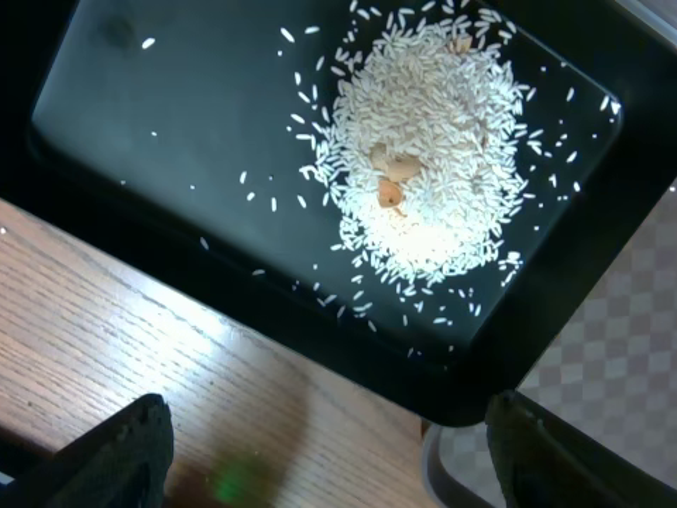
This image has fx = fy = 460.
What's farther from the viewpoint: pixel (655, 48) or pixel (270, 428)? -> pixel (270, 428)
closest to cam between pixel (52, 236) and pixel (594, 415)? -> pixel (52, 236)
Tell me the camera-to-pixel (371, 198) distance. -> 0.224 metres
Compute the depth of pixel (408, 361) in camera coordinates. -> 0.249 metres
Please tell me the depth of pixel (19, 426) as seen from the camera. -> 0.253 metres
